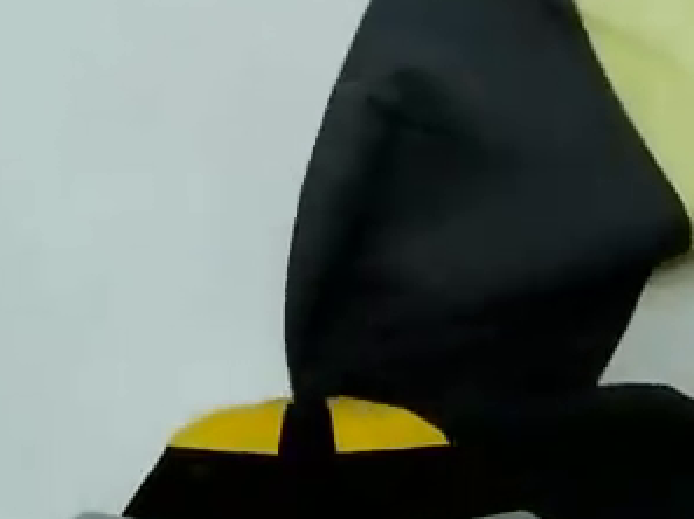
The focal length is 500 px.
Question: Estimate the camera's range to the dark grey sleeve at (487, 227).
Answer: approximately 12.8 cm

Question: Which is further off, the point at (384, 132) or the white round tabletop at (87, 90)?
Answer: the white round tabletop at (87, 90)

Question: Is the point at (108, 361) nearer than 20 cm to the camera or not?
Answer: yep

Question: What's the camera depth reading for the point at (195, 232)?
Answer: approximately 15.4 cm

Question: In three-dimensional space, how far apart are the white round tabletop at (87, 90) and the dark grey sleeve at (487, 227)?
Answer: approximately 17.1 cm

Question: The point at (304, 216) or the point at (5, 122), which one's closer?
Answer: the point at (304, 216)

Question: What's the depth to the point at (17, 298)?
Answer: approximately 16.5 cm

